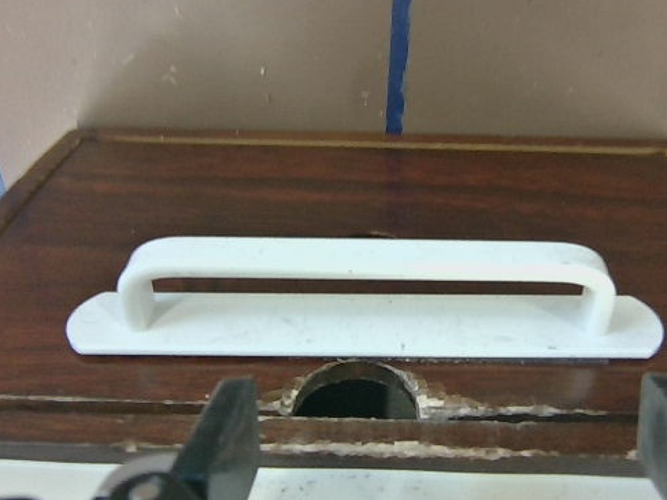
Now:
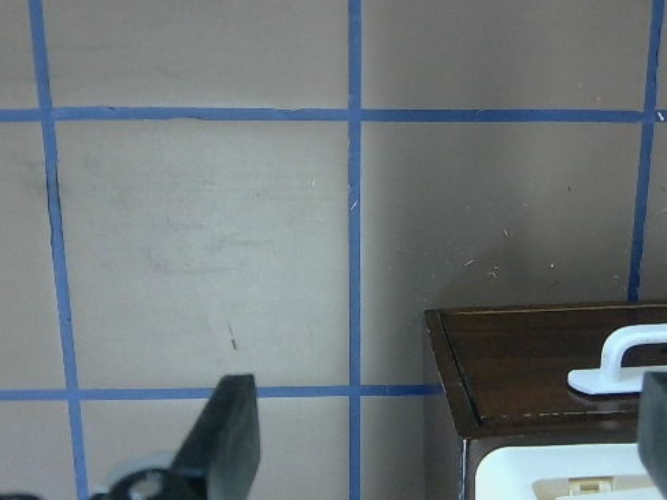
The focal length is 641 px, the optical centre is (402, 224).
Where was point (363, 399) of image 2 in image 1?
hidden
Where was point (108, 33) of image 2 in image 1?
out of view
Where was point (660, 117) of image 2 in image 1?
out of view
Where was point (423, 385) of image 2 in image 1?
hidden
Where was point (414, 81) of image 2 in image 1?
out of view
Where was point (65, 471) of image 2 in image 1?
out of view
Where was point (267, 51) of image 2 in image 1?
out of view
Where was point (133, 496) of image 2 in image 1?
on the gripper
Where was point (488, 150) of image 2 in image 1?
out of view
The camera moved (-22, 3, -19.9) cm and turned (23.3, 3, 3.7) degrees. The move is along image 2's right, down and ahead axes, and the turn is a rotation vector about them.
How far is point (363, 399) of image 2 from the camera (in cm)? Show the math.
Match in image 1: hidden, so can't triangulate
Depth: about 55.6 cm
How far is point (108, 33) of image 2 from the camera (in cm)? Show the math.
Match in image 1: out of view, so can't triangulate
Depth: about 48.9 cm
